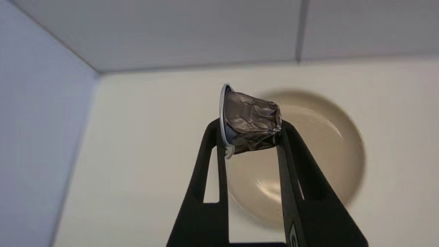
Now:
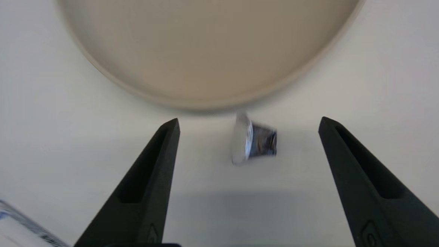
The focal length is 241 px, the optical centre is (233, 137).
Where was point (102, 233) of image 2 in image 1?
on the gripper
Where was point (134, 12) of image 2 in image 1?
[250, 173]
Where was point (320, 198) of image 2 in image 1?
out of view
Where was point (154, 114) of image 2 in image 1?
[254, 225]
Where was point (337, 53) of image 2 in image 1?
[350, 207]
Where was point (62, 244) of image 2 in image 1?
out of view
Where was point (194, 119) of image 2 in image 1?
[276, 231]
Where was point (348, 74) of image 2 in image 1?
[357, 218]
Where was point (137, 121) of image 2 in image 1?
[244, 228]
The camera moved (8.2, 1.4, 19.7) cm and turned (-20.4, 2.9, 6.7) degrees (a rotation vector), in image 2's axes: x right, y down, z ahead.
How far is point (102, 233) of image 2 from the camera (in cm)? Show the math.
In image 1: it moves with the camera, so can't triangulate
Depth ≈ 6.5 cm
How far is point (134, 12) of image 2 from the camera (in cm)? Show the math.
In image 1: (250, 173)
Lens distortion: small
Without the rotation = (250, 173) rotated by (20.4, -2.9, -6.7) degrees = (237, 85)
Parallax in x = 237 − 134 = 103 px
Pixels from centre = 237 − 233 = 4 px
Depth = (focal length × move right − pixels from centre × move ahead) / parallax = (241 × 8.2 − 4 × 19.7) / 103 = (1976.2 − 78.8) / 103 = 1897.4 / 103 = 18.4 cm
